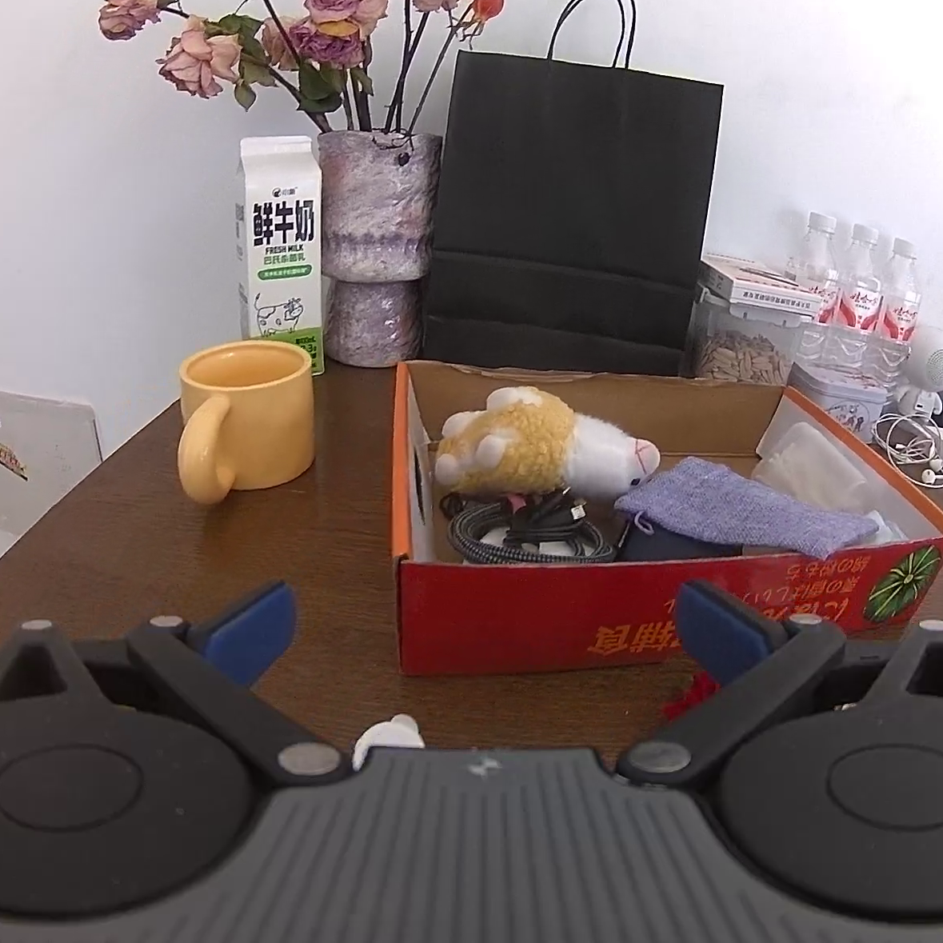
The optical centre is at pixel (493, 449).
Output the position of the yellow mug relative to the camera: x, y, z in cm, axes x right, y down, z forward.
(-14.9, -2.8, 35.2)
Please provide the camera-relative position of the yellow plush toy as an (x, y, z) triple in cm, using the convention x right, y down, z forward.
(2.5, 0.5, 32.5)
